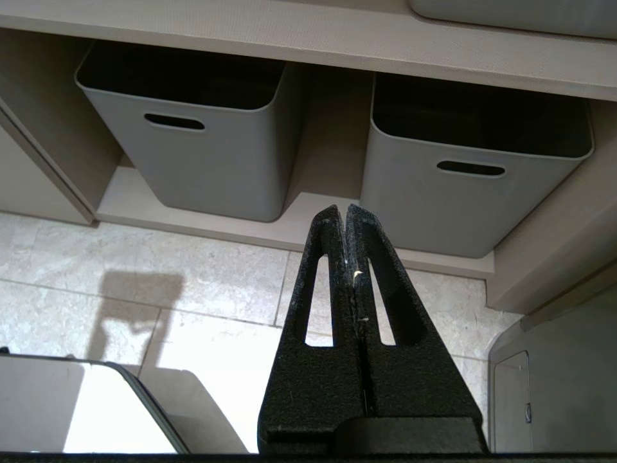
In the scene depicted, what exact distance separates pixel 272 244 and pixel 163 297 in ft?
0.701

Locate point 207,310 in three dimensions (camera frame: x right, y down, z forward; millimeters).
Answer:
(-173, 136, 733)

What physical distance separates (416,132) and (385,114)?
0.071 meters

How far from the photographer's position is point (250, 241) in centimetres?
78.1

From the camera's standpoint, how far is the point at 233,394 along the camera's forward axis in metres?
0.670

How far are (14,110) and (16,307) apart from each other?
363 mm

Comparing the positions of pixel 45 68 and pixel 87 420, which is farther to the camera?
pixel 45 68

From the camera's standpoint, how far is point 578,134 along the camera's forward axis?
0.492 metres

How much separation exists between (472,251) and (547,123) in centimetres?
22.6

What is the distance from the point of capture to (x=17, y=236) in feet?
2.614

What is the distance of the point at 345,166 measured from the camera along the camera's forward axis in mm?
818

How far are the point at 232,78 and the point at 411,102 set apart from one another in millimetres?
356

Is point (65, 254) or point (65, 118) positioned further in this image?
point (65, 254)

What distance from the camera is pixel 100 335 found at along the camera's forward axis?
2.341 ft

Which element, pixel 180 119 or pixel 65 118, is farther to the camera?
pixel 65 118

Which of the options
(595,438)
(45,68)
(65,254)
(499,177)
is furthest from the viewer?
(65,254)

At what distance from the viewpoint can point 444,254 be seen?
2.382ft

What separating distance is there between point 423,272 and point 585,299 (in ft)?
1.046

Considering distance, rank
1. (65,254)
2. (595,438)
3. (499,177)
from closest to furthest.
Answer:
(595,438)
(499,177)
(65,254)

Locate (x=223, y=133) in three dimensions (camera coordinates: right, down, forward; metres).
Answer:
(-0.109, -0.127, 0.545)

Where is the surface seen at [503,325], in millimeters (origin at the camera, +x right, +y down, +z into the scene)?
(338, 162, 720)

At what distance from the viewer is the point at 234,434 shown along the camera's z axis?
2.110 ft

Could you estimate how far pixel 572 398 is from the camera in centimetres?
44.2
